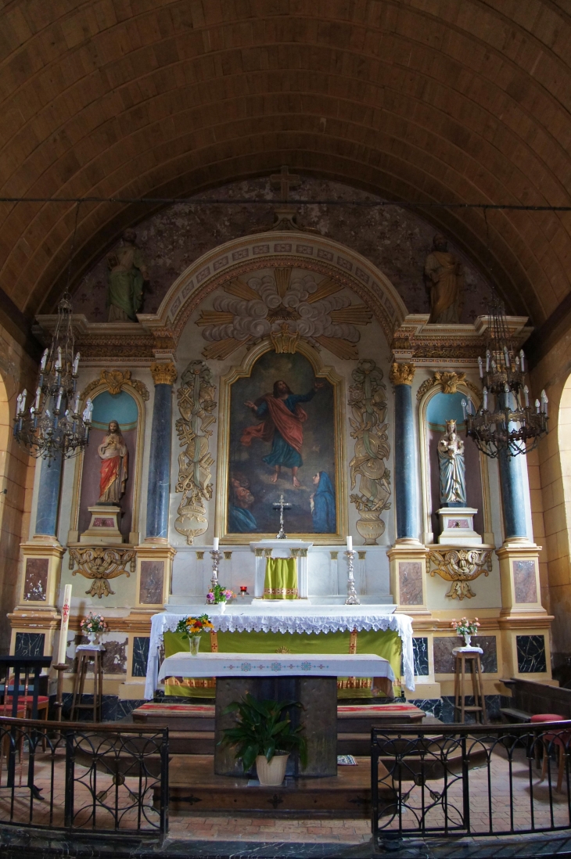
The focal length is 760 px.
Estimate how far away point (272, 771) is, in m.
6.027
